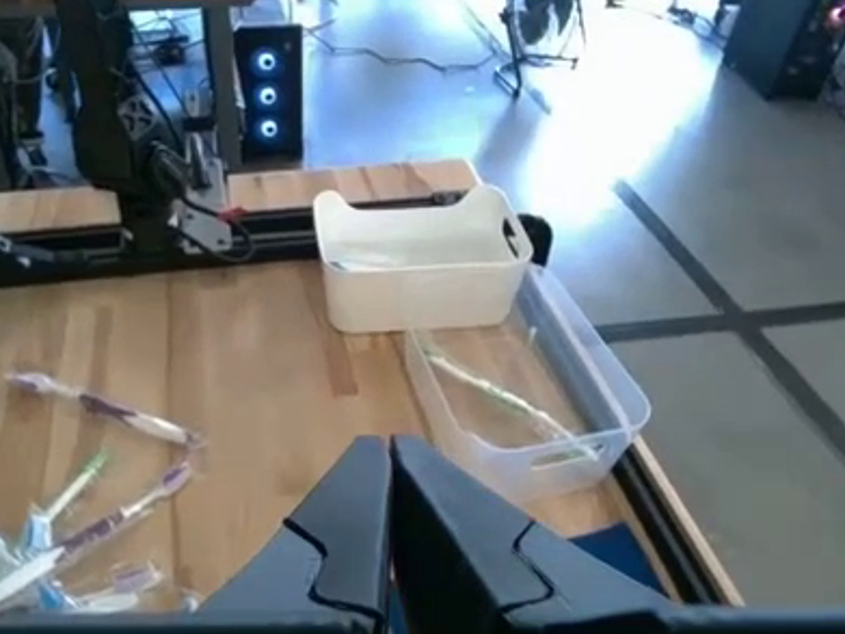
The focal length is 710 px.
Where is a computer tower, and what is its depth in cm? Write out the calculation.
Location: (266, 42)
Endpoints: (267, 24), (271, 158)
Size in the image = √((271 - 267)² + (158 - 24)²) = 134 px
Actual size ≈ 44.8 cm
Distance from the camera = focal length · actual size / size in the image = 710 · 44.8 / 134 = 237.4 cm
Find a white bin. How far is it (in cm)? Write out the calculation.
Location: (396, 282)
Endpoints: (322, 262), (529, 256)
Size in the image = √((529 - 322)² + (262 - 256)²) = 207 px
Actual size ≈ 20.3 cm
Distance from the camera = focal length · actual size / size in the image = 710 · 20.3 / 207 = 69.6 cm
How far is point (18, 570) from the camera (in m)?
0.456
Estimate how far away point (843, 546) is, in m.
1.462
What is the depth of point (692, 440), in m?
1.663
